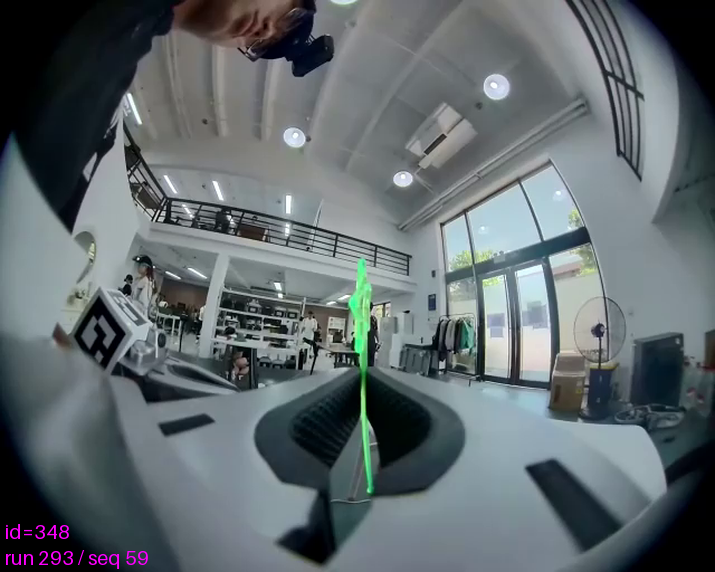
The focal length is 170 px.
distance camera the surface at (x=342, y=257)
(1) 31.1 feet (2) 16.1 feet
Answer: 2
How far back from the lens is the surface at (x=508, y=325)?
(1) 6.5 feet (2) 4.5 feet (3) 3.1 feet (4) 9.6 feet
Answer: 4
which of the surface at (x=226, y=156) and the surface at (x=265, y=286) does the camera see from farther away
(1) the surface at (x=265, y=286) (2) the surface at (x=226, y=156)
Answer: 1
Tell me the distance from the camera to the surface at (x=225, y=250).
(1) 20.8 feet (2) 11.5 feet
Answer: 2
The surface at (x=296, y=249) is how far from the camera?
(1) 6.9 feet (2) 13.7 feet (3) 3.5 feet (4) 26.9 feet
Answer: 2
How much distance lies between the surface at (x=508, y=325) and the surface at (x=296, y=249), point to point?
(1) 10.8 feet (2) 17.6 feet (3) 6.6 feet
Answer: 2
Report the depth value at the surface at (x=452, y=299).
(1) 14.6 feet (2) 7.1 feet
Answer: 1
